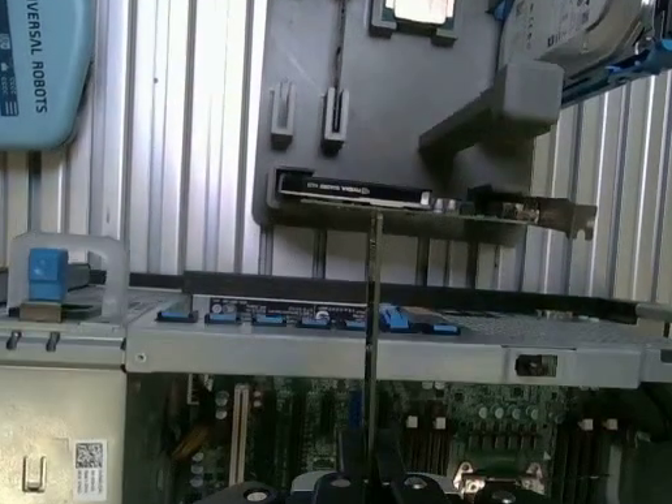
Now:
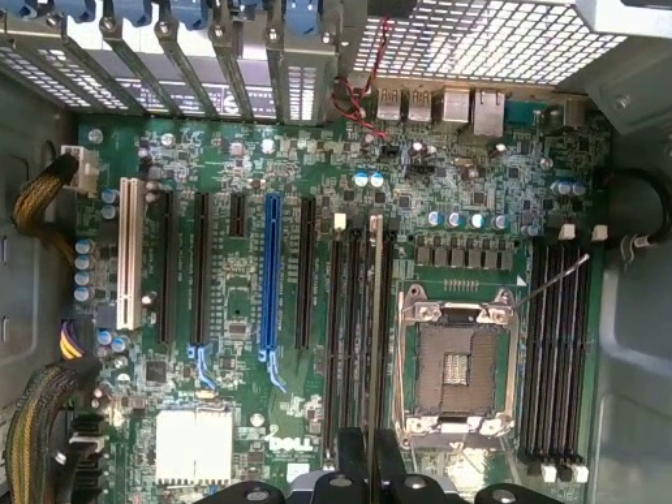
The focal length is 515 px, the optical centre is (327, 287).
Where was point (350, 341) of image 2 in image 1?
out of view
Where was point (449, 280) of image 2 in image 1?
[492, 457]
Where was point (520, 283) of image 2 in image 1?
[546, 457]
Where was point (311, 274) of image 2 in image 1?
hidden
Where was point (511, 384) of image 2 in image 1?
out of view
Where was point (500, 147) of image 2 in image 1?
hidden
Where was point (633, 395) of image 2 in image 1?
out of view
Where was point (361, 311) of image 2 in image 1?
hidden
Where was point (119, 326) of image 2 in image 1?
out of view
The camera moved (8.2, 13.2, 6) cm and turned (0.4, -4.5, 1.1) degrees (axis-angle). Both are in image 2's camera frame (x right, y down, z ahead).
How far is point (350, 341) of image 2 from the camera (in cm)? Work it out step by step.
Same point in image 1: out of view, so can't triangulate
Depth by eye ≈ 30.9 cm
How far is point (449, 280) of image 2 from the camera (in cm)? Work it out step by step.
Same point in image 1: (492, 457)
Lens distortion: small
Without the rotation = (492, 457) rotated by (-0.4, 4.5, -1.1) degrees = (542, 462)
Disparity in y = 462 − 280 = 182 px
Pixels from centre = 462 − 287 = 175 px
Depth = (focal length × move down − pixels from centre × move ahead) ÷ disparity = (515 × 13.2 − 175 × 6) ÷ 182 = (6798 − 1050) ÷ 182 = 5748 ÷ 182 = 31.6 cm
